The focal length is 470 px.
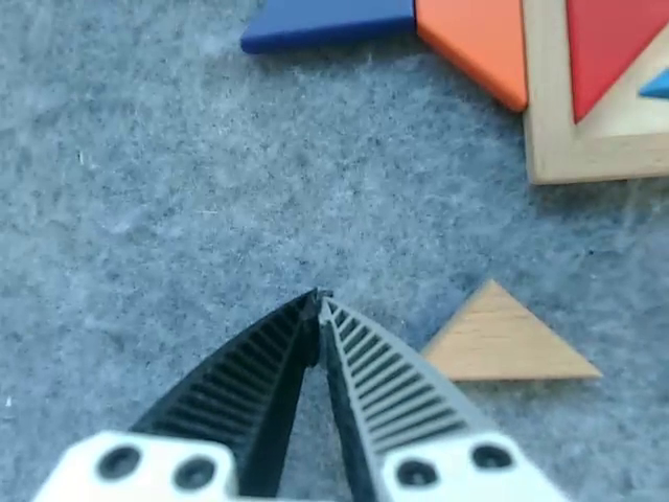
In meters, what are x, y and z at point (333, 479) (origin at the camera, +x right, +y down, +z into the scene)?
(0.000, 0.059, 0.122)

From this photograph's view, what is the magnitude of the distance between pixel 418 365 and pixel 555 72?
7.7 centimetres

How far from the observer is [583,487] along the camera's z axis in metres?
0.115

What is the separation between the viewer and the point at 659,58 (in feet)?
0.366

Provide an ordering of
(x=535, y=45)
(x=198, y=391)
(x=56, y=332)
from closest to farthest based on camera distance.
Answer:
(x=198, y=391) < (x=535, y=45) < (x=56, y=332)

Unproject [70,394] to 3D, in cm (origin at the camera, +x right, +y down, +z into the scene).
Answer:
(-7.4, 4.1, 13.4)

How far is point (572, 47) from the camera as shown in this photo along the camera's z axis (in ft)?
0.371

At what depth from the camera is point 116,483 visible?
6.7 centimetres

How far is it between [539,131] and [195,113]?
9.1cm

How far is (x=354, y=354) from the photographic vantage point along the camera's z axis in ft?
0.329

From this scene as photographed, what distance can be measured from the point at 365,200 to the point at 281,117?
3.3 centimetres

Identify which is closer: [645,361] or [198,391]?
[198,391]

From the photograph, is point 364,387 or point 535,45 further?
point 535,45

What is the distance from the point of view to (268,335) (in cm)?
10.7

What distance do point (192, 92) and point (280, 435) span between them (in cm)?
9.5

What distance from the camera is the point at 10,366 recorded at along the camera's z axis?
0.137 meters

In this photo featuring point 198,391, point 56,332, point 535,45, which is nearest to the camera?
point 198,391

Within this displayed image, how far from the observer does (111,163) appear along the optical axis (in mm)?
136

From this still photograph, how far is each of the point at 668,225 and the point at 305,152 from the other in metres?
0.093

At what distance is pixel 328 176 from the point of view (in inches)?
5.02

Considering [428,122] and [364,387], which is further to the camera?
[428,122]

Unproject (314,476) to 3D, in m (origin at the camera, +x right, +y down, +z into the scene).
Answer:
(-0.005, 0.059, 0.123)

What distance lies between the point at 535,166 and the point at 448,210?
0.075 feet
